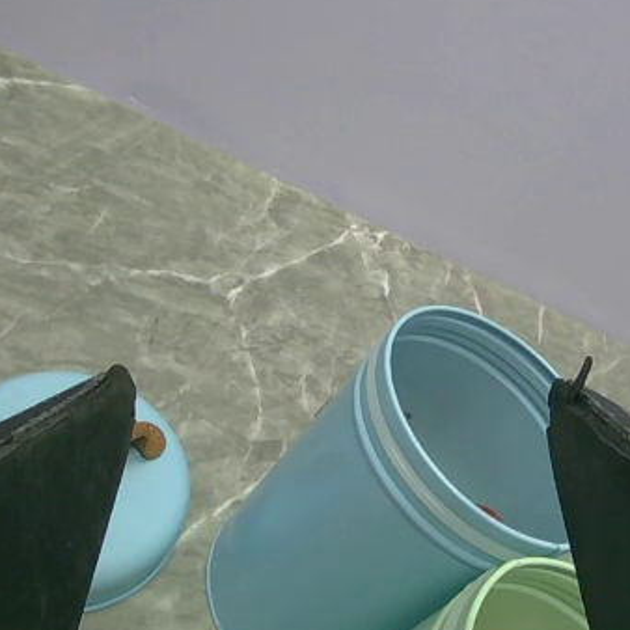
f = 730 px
- the green cup side relative to gripper (left/right): right
